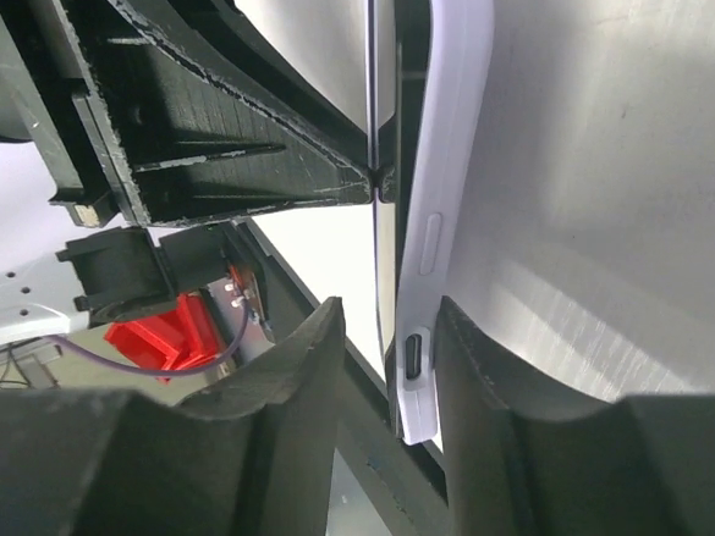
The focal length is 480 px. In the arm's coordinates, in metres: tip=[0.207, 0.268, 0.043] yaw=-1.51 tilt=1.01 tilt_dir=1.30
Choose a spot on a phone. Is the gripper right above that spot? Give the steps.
Phone: pixel (430, 7)
Spot straight below the gripper: (469, 269)
Offset right in the image ≈ 0.013 m, after correcting for the viewing angle (in raw pixels, the point is left of the landing spot)
Offset up in the image ≈ 0.085 m
Image right, in the arm's axes = (cos(yaw), sin(yaw)) = (cos(-1.51), sin(-1.51)) = (0.061, -0.998)
Image up, in the arm's axes = (-sin(yaw), cos(yaw)) = (0.998, 0.061)
Move = offset right × image right + offset up × image up = 0.013 × (0.061, -0.998) + 0.085 × (0.998, 0.061) = (0.086, -0.008) m
New position = tip + move = (0.207, 0.268) + (0.086, -0.008) = (0.293, 0.260) m
Distance to move = √(0.086² + (-0.008)²) = 0.086 m
Lined up (within 0.02 m)? 0.086 ≥ 0.02, so no
